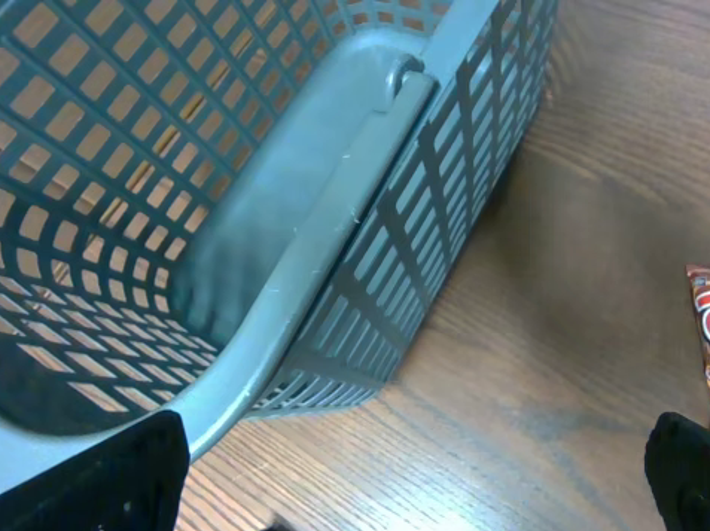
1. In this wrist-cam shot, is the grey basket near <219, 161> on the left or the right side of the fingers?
Left.
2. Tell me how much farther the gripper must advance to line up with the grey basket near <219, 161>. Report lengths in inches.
About 14.6 in.
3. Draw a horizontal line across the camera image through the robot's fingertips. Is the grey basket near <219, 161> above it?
Yes.
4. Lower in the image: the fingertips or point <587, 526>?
Point <587, 526>.
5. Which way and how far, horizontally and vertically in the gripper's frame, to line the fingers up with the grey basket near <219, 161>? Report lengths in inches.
7.0 in left, 1.4 in down.
